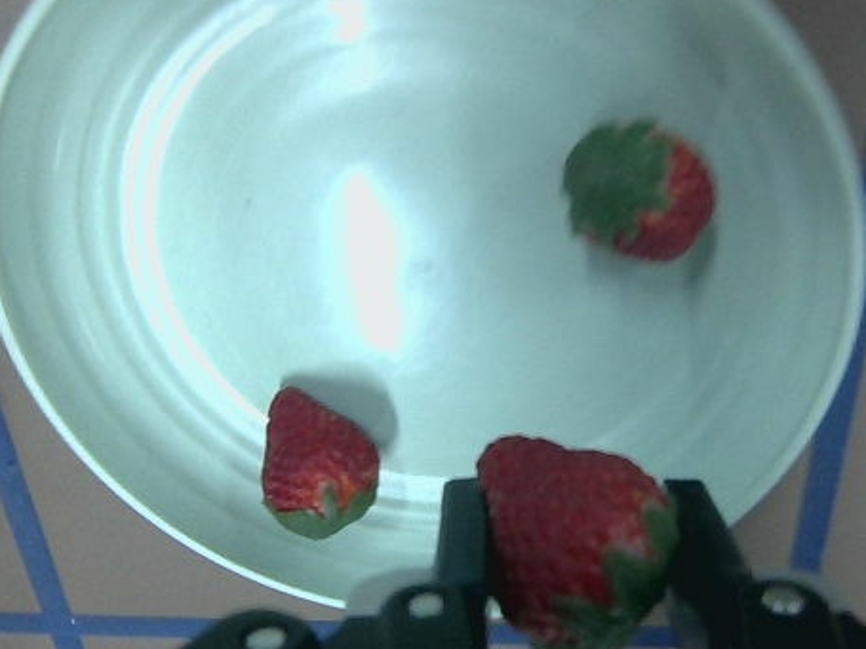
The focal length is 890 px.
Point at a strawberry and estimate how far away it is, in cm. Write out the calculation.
Position in the image: (583, 522)
Edge pixels: (498, 557), (677, 531)
Size in pixels = sqrt((677 - 498)**2 + (557 - 531)**2) = 181 px
Actual size ~ 2.8 cm
Depth = focal length * actual size / size in pixels = 890 * 2.8 / 181 = 13.8 cm
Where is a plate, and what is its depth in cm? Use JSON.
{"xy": [282, 120], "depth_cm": 20.3}
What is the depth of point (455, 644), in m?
0.103
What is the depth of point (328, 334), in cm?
23.0
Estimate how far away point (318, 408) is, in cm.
23.5
